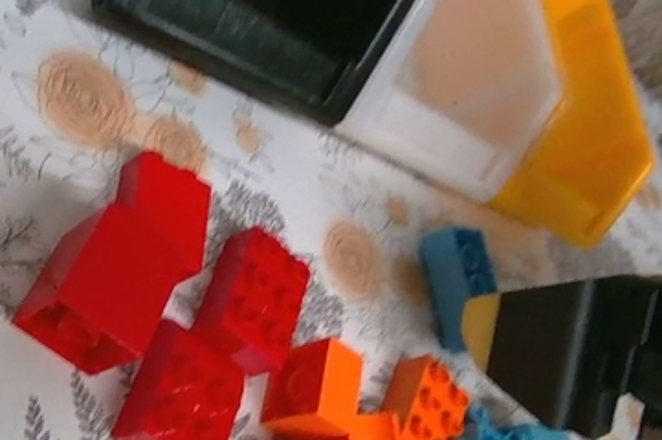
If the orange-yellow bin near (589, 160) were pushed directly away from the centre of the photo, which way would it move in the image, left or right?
right
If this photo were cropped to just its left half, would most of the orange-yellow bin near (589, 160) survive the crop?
no
